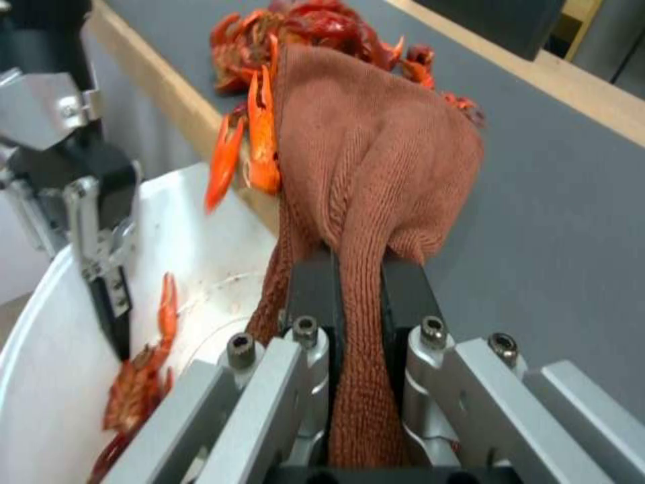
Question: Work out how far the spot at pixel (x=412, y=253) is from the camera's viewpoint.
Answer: About 12.8 centimetres

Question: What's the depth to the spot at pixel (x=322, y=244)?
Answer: About 12.6 centimetres

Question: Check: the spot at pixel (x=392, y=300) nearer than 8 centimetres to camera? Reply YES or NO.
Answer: NO

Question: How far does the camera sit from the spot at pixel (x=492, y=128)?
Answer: About 30.0 centimetres

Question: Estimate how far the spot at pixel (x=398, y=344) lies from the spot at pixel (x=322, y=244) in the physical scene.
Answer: About 4.4 centimetres

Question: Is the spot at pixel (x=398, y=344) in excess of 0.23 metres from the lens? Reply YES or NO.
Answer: NO

